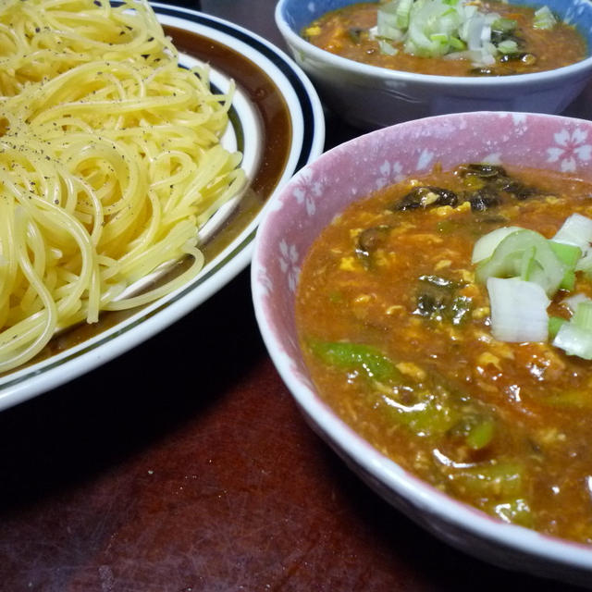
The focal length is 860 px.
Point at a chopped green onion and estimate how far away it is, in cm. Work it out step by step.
Pixel: (524, 261)
Opposite edges: (479, 262), (564, 265)
Size in pixels = √((564 − 479)² + (265 − 262)²) = 85 px
Real size ≈ 2.3 cm
Distance from the camera = focal length × real size / size in pixels = 860 × 2.3 / 85 = 23.3 cm
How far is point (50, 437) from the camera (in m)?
0.257
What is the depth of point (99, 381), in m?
0.268
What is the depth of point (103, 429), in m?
0.258
